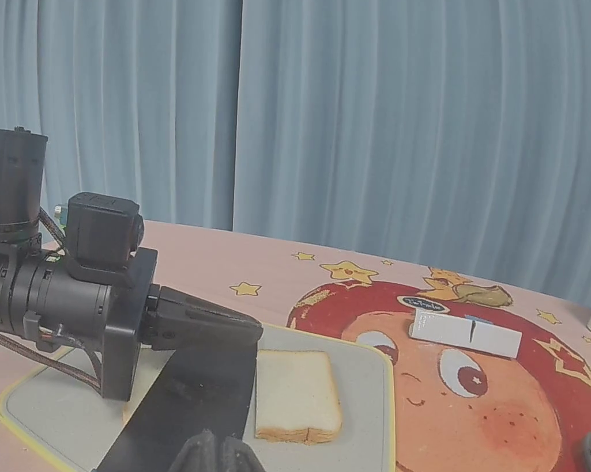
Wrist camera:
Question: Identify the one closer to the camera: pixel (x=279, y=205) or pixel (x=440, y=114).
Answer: Measured from the camera, the closer of pixel (x=279, y=205) and pixel (x=440, y=114) is pixel (x=440, y=114).

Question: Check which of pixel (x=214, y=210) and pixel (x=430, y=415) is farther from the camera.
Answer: Between pixel (x=214, y=210) and pixel (x=430, y=415), the greater distance from the camera belongs to pixel (x=214, y=210).

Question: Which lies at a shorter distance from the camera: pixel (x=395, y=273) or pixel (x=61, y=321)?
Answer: In this photo, of pixel (x=395, y=273) and pixel (x=61, y=321), the one closer to the camera is pixel (x=61, y=321).

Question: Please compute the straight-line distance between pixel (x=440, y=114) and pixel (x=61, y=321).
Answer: The Euclidean distance from pixel (x=440, y=114) to pixel (x=61, y=321) measures 1022 millimetres.

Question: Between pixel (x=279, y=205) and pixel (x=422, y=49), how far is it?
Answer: Measured point to point, pixel (x=422, y=49) and pixel (x=279, y=205) are 693 millimetres apart.

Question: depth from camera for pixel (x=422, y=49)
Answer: Pixel (x=422, y=49) lies at roughly 869 millimetres from the camera.

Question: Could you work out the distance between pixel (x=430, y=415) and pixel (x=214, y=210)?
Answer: As the crow flies, pixel (x=430, y=415) to pixel (x=214, y=210) is 1008 millimetres.

